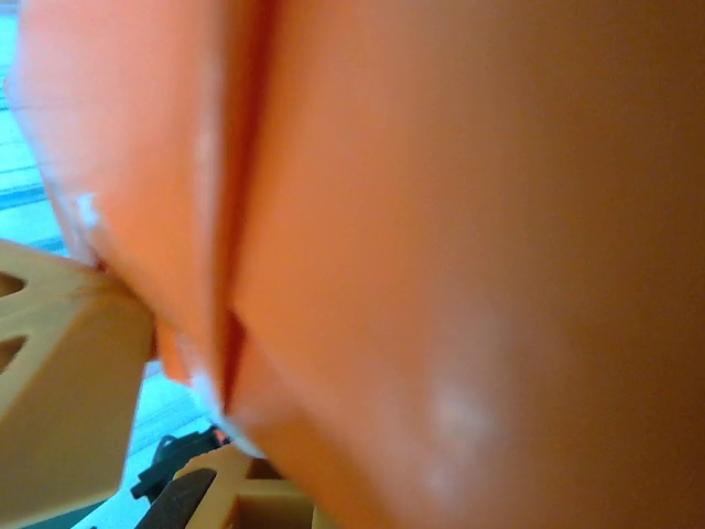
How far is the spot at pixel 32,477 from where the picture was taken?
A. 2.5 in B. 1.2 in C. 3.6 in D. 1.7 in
A.
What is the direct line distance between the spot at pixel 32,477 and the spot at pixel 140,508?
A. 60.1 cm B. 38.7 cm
B.
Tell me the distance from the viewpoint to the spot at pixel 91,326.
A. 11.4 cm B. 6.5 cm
B.
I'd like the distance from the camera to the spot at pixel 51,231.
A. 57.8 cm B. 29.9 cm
A.
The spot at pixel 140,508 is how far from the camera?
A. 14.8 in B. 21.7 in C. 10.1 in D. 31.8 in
A.
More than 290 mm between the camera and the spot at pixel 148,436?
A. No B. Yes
B.
